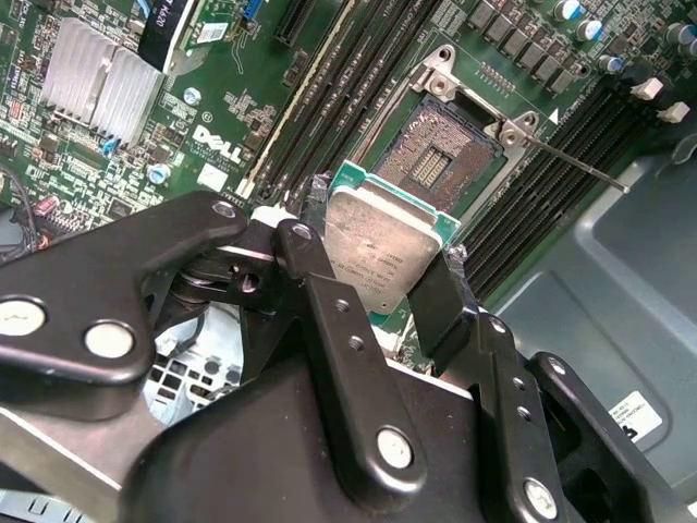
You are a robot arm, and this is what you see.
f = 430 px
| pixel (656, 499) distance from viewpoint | 8.4cm |
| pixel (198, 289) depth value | 10.2cm |
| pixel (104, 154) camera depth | 22.3cm |
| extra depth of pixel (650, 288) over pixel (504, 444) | 11.7cm |
